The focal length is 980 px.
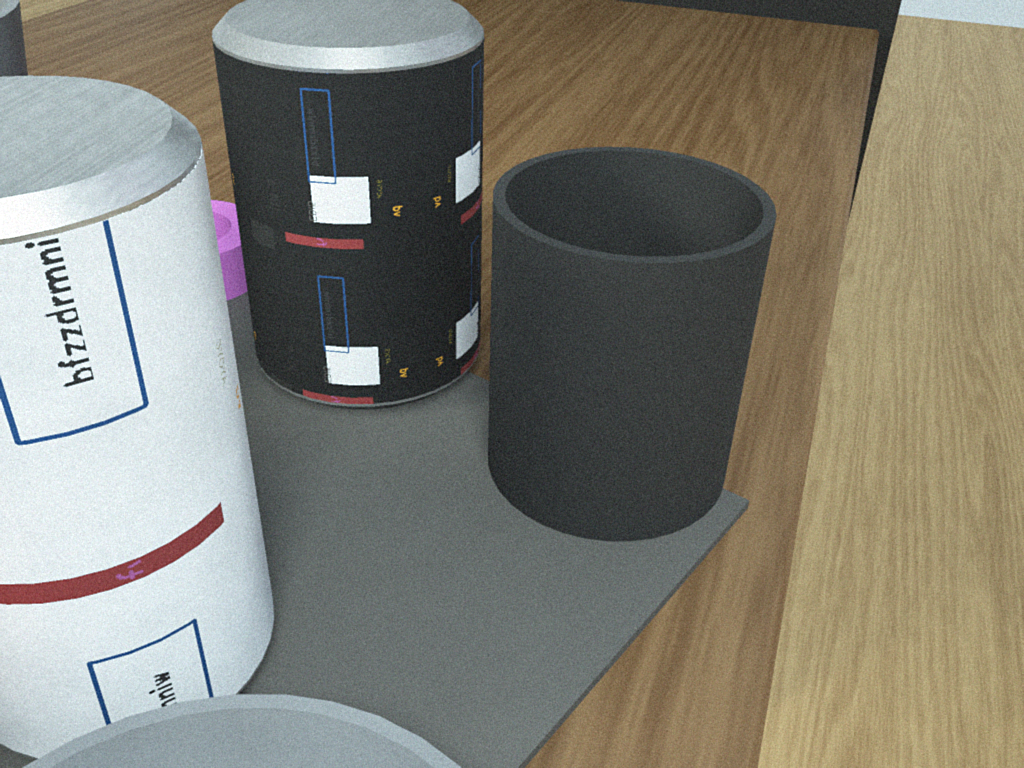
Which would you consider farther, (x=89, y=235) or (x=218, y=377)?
(x=218, y=377)

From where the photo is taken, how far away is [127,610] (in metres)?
0.178

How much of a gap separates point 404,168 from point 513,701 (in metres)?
0.137

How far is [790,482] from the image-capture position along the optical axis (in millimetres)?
286

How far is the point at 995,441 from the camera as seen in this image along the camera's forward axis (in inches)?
65.60

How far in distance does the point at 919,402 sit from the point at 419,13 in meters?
1.671

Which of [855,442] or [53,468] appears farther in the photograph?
[855,442]

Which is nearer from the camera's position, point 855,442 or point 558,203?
point 558,203

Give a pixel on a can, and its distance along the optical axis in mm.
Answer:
[357,191], 259 mm

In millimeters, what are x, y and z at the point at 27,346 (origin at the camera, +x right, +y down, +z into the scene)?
(-71, -5, 144)

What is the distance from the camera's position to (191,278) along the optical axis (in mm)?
162

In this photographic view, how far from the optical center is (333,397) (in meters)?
0.297

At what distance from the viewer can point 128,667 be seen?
0.184 metres

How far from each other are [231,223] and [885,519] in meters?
1.340

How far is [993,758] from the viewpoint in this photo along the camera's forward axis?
45.37 inches

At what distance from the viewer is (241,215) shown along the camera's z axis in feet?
0.927

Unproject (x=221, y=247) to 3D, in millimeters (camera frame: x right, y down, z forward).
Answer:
(-104, -49, 350)

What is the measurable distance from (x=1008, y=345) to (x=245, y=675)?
200.8 cm
